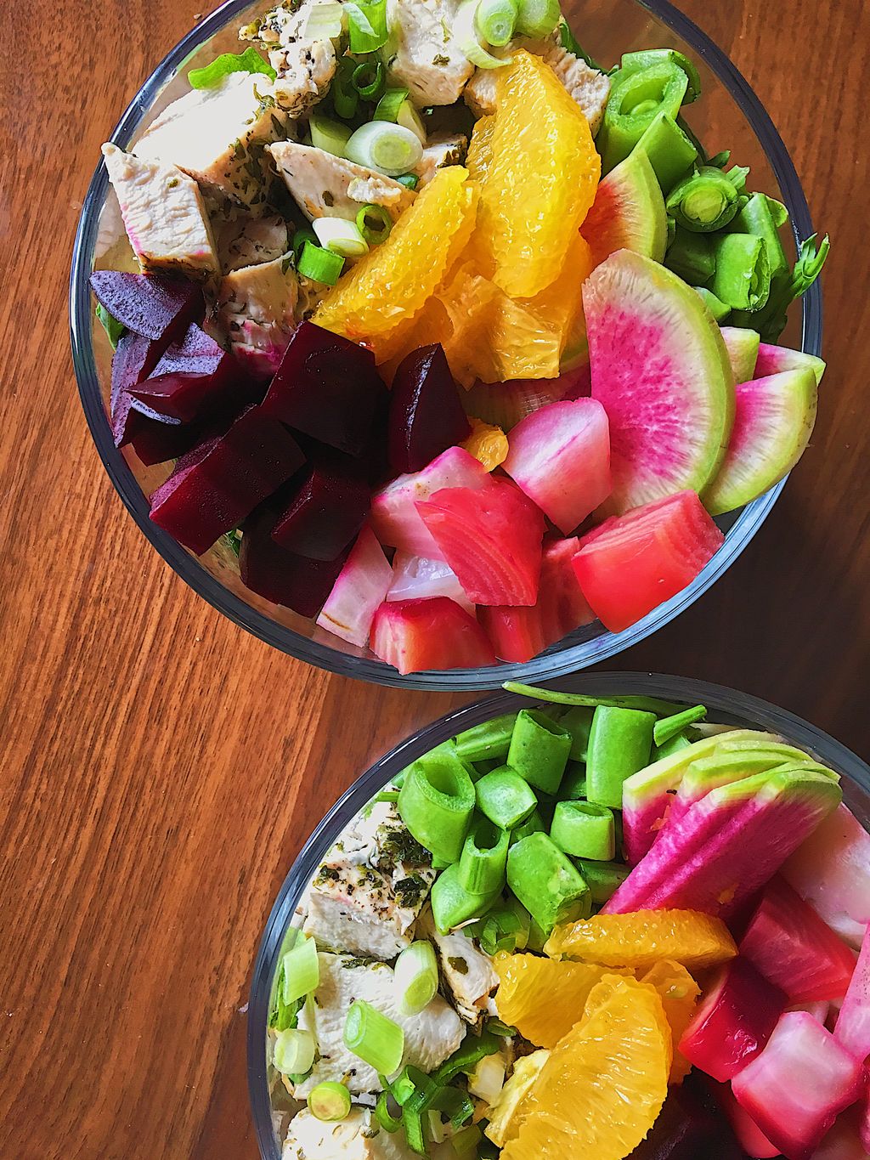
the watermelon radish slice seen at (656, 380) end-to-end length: 2.3 in.
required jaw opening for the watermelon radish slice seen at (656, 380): 1.3 in.
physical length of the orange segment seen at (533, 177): 2.2 in.
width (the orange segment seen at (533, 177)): 1.1 in.
